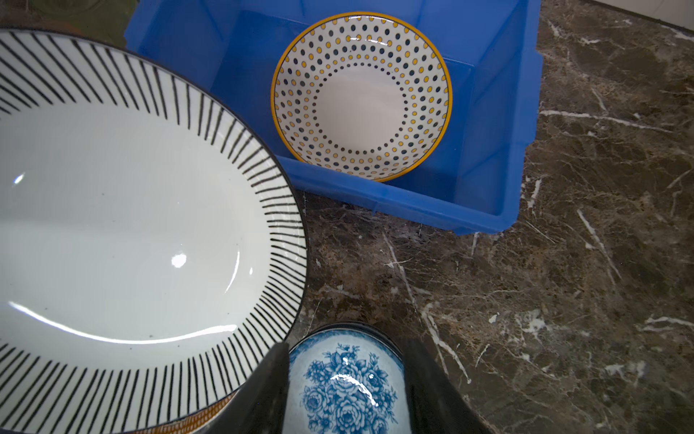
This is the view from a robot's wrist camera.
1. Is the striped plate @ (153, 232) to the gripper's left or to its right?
left
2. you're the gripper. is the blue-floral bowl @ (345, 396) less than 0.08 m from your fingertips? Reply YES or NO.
NO
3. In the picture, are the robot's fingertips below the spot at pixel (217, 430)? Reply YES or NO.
NO
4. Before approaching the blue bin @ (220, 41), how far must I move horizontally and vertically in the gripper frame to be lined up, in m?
0.16 m to the left, 0.13 m up
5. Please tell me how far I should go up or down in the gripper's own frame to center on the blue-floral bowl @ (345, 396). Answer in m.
0.14 m down
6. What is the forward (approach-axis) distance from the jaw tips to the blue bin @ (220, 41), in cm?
31 cm
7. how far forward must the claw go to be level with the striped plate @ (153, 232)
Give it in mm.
69 mm
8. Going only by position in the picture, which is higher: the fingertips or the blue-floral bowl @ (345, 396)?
the fingertips
